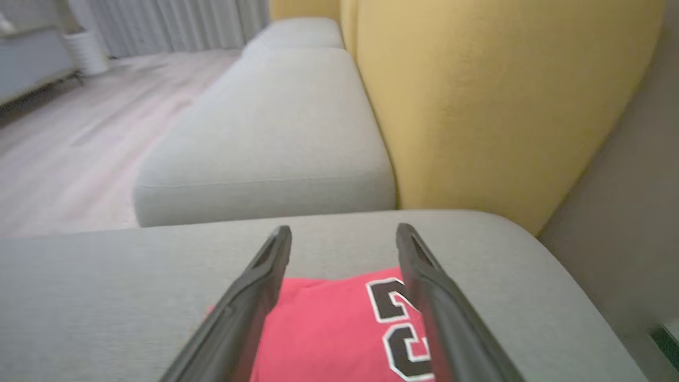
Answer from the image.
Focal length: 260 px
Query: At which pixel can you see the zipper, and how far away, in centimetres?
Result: I don't see any zipper in this image.
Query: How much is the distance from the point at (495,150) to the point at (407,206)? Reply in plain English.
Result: Roughly 19.7cm.
